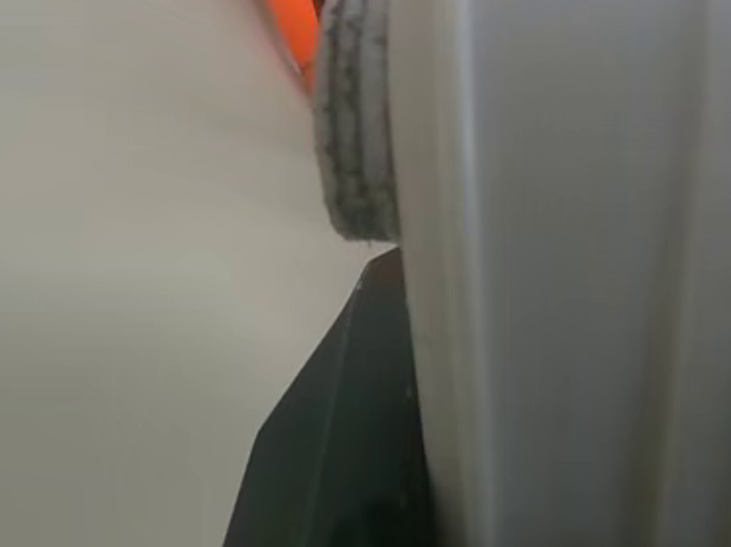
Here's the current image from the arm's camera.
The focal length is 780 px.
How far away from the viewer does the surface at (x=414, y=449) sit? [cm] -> 6.3
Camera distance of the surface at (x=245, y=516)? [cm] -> 6.2
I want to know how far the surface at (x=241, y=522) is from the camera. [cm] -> 6.2
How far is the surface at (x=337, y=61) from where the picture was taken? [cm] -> 6.5
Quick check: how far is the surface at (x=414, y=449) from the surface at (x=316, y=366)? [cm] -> 1.3
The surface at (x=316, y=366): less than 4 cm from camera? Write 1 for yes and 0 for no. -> 0
